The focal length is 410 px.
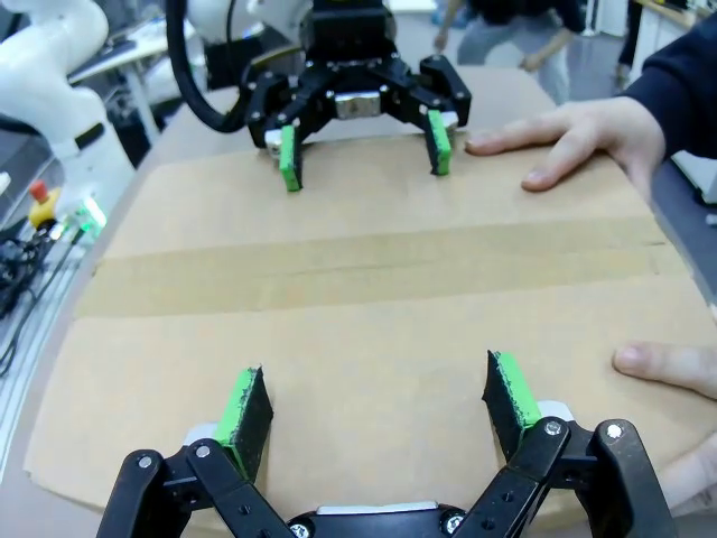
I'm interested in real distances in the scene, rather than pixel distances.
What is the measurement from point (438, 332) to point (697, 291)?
0.138 m

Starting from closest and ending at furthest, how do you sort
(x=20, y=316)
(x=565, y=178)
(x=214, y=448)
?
(x=214, y=448) → (x=565, y=178) → (x=20, y=316)

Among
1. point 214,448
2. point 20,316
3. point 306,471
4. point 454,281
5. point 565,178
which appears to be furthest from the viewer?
point 20,316

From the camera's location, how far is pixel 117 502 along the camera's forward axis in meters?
0.076

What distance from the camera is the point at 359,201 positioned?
0.228m

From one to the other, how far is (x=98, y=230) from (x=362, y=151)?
0.530m

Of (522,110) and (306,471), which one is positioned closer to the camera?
(306,471)

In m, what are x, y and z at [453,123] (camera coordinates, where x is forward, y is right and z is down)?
(0.254, 0.063, -0.102)

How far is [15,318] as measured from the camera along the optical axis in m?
0.508

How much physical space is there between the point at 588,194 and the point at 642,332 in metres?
0.107

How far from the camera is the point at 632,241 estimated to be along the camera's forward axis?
181mm

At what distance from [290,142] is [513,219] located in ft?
0.464

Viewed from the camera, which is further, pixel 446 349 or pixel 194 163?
pixel 194 163

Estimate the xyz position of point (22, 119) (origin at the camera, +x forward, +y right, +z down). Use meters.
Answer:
(0.397, -0.468, -0.220)

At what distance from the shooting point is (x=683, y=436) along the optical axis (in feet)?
0.365

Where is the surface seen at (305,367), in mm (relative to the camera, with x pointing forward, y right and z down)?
(156, -21, 35)

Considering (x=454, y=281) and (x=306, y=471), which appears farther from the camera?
(x=454, y=281)

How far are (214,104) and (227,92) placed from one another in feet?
0.152

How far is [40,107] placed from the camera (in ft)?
1.310

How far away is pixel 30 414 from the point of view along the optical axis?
10.10 inches

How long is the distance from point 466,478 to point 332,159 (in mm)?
213

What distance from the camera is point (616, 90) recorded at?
233.9 centimetres

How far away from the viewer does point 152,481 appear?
0.284 feet
